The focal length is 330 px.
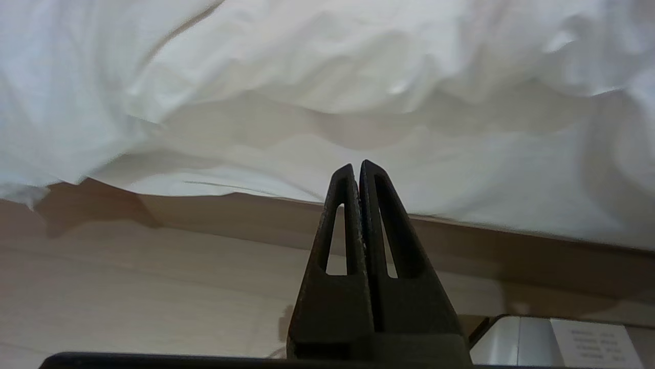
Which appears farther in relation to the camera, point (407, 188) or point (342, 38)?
point (407, 188)

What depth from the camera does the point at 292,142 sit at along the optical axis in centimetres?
47.0

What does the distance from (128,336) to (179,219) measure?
0.27m

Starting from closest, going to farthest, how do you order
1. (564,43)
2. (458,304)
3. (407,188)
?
1. (564,43)
2. (407,188)
3. (458,304)

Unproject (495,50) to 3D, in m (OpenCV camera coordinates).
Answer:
(0.146, -0.120, 0.288)

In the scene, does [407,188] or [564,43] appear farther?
[407,188]

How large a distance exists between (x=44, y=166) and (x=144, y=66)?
0.27 m

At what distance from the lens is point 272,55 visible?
33.4cm

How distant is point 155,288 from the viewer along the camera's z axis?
761 millimetres

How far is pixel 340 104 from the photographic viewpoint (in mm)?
364

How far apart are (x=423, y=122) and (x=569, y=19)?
0.17 m

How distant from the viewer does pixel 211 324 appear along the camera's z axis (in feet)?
2.34

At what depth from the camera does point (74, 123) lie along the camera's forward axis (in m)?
0.40

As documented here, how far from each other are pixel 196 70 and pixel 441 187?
33.7 cm

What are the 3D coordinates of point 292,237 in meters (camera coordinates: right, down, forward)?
(-0.079, 0.107, 0.741)

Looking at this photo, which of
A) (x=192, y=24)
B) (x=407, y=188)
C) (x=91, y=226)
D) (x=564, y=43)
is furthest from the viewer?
(x=91, y=226)

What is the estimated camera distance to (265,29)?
1.096 feet

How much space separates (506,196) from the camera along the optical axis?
0.45 meters

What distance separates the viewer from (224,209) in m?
0.69

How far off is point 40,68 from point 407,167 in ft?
1.49

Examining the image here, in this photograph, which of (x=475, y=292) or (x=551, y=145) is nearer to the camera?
(x=551, y=145)

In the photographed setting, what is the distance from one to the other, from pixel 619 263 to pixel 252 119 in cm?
65.6

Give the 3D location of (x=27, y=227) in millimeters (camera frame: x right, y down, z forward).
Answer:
(-788, 100, 865)
